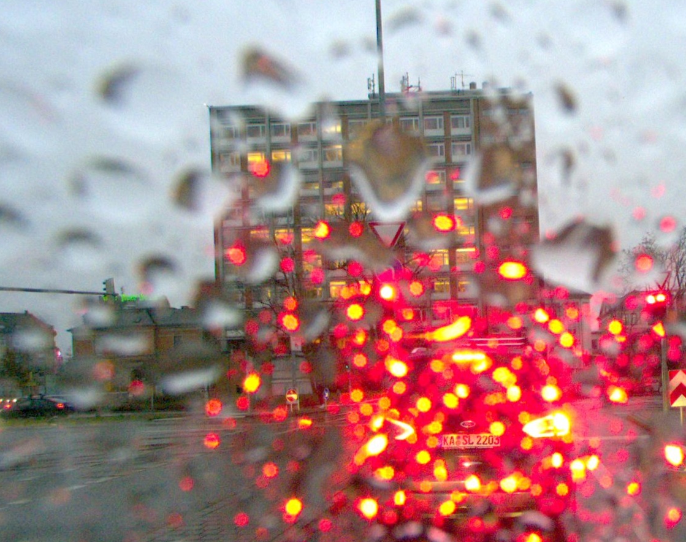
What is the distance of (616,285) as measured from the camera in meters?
14.5

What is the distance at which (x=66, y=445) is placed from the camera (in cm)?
5818

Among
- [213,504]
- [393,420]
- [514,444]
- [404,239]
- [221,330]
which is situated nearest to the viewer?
[514,444]

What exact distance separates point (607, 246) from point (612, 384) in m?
4.56

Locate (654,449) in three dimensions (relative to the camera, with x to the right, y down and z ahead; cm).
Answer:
(630, 353, 1076)

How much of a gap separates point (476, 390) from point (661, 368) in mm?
8434

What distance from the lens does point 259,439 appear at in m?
29.5

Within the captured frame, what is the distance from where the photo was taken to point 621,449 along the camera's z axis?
11046 millimetres

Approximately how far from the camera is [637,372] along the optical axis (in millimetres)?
11241

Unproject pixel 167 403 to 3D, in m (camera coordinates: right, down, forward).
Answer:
(-16.74, 13.34, 65.51)

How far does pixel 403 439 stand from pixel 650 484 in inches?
341

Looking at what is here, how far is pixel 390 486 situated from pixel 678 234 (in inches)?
490

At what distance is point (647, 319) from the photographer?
11.4 meters

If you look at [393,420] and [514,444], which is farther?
[393,420]

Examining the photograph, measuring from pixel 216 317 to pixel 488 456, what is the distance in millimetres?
82774

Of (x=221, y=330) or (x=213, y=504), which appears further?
(x=221, y=330)

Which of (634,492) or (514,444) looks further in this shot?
(634,492)

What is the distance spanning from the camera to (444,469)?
4586mm

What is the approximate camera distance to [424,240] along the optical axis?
43.0 ft

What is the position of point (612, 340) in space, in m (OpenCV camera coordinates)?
(5.64, 1.36, 11.64)

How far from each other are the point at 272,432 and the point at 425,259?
19074mm

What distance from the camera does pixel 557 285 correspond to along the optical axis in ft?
49.6

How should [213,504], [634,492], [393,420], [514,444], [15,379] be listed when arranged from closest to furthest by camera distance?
[514,444] → [393,420] → [213,504] → [634,492] → [15,379]
